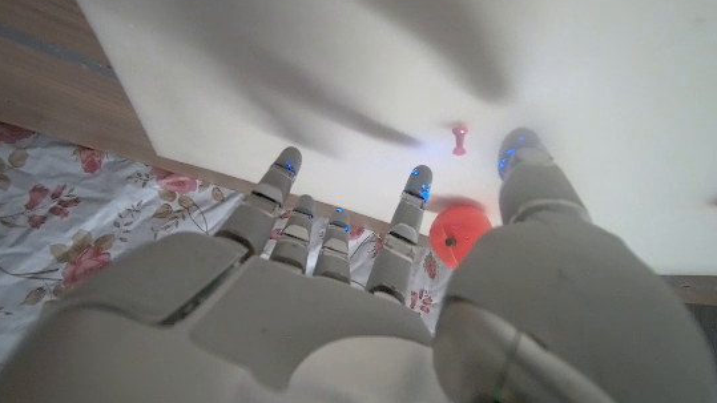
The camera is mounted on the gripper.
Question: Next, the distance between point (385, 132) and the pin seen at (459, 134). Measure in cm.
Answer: 5 centimetres.

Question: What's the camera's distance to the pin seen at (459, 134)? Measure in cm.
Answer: 17 centimetres.

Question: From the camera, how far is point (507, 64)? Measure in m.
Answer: 0.12 metres.

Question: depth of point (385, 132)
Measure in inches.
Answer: 7 inches.

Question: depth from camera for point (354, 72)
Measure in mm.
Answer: 144 millimetres.

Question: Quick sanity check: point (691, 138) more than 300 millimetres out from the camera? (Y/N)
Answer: N.

